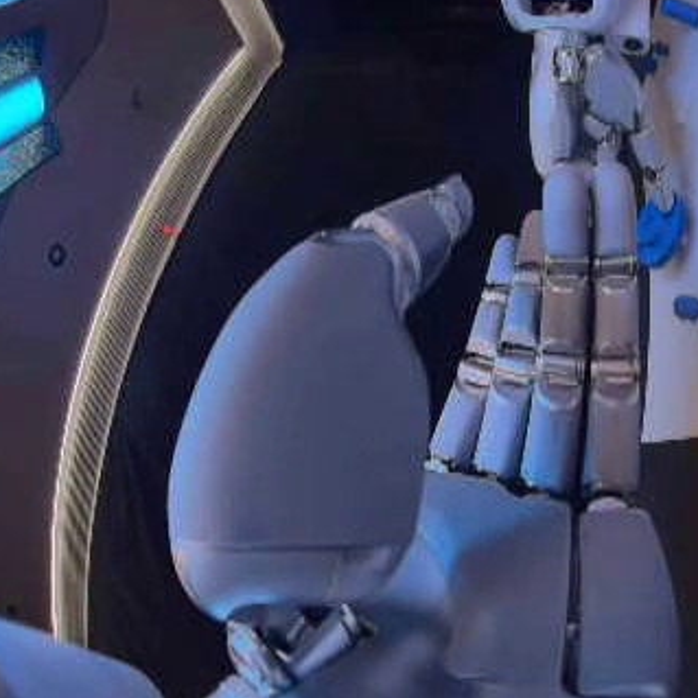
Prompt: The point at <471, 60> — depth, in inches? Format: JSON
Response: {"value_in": 33.1}

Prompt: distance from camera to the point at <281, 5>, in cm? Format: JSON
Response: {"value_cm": 129.2}

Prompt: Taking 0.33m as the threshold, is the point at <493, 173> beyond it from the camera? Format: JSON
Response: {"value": true}

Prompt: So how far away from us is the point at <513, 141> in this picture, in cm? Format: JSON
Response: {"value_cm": 71.0}

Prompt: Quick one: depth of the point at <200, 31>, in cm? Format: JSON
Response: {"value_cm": 120.3}

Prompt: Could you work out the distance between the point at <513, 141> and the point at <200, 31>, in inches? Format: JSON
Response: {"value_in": 68.4}

